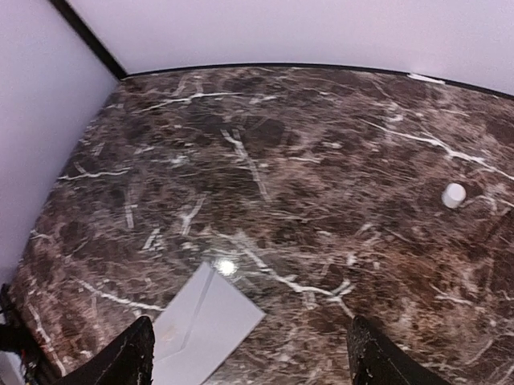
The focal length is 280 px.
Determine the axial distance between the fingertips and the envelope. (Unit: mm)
160 mm.
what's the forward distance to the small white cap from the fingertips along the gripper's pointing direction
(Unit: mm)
Around 177 mm forward.
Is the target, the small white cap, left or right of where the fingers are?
My answer: right.
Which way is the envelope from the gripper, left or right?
From what I can see, left.
